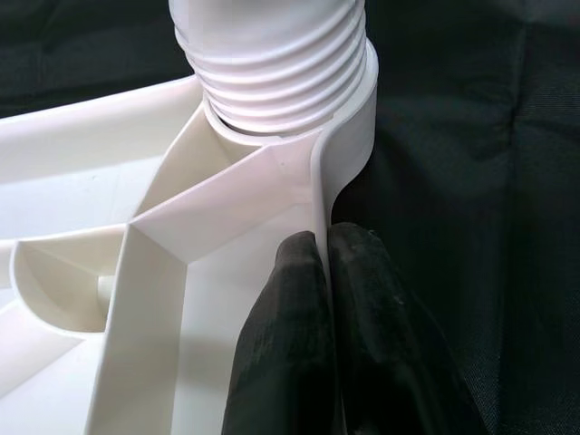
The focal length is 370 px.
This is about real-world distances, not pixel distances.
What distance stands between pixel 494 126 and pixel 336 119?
7.1cm

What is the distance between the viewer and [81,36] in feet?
0.774

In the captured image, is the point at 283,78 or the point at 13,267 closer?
the point at 283,78

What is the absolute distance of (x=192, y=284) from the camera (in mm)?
147

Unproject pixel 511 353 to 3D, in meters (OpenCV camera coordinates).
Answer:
(0.066, 0.041, 0.110)

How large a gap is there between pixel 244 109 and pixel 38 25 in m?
0.240

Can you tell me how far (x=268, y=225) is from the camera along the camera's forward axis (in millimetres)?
148

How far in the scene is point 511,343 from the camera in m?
0.111

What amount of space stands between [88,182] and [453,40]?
0.203 metres

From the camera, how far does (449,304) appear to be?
0.391ft

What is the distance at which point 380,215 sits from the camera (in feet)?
0.450

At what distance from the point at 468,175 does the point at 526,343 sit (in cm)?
6.1

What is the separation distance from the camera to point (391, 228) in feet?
0.441

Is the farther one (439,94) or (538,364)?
(439,94)

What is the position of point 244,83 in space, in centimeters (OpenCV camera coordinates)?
(-1.3, -3.6, 9.8)

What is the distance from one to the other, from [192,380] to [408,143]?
12.0 cm

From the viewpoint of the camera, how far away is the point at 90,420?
0.321ft

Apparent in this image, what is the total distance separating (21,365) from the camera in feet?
0.496

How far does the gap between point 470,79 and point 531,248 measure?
79mm

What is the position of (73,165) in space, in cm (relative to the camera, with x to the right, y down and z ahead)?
(-12.6, -3.0, 20.8)

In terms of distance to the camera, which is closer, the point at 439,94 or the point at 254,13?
the point at 254,13
